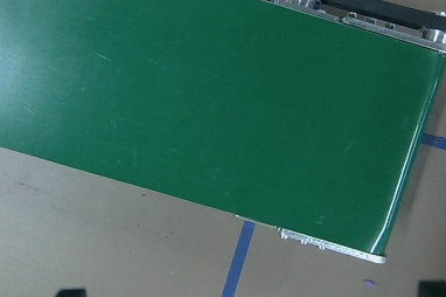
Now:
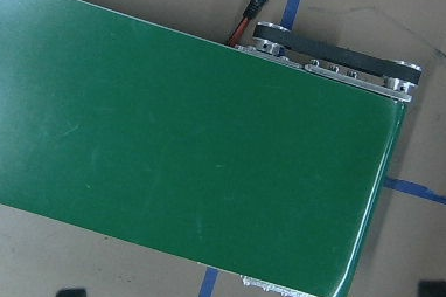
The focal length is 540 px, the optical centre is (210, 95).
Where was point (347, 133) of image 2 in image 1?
[385, 86]
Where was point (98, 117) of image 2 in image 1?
[135, 72]
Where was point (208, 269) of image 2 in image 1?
[245, 223]
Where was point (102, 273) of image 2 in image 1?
[140, 229]
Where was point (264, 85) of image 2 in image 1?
[301, 38]
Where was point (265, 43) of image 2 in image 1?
out of view
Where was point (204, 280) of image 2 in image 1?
[241, 234]
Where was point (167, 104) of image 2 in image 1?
[203, 59]
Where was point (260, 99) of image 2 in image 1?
[297, 53]
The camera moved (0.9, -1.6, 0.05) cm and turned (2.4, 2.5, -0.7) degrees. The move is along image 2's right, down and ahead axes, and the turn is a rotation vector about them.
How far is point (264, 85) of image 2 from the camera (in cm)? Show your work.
Match in image 1: (301, 38)
Lens distortion: small
Without the rotation = (301, 38) rotated by (-2.4, -2.5, 0.7) degrees = (277, 62)
Parallax in y = 62 - 85 = -23 px
Pixels from centre = 62 - 95 = -33 px
Depth = (focal length * move down - pixels from centre * move ahead) / parallax = (540 * (-1.6) - (-33) * 0.05) / (-23) = (-864 - (-1.65)) / (-23) = -862.35 / (-23) = 37.5 cm
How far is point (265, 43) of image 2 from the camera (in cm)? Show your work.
Match in image 1: out of view, so can't triangulate
Depth ≈ 40.6 cm
